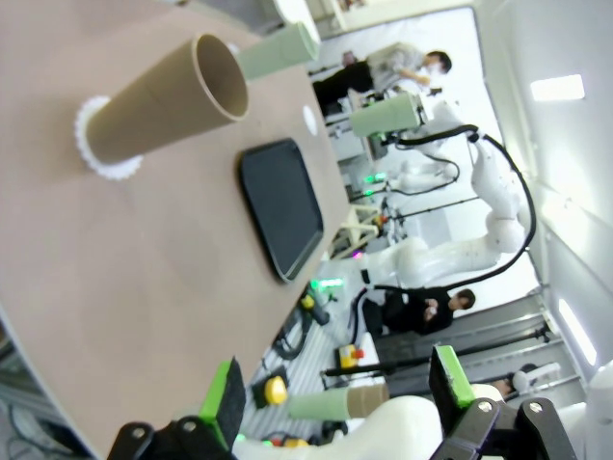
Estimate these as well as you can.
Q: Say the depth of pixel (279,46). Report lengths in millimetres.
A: 609mm
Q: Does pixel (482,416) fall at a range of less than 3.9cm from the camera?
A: Nope
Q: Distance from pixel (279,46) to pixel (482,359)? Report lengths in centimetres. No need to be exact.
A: 399cm
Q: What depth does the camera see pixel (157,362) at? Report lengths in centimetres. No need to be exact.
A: 34cm
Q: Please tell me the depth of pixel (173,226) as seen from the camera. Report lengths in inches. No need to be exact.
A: 16in
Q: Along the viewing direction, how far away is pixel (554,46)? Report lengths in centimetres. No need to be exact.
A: 220cm
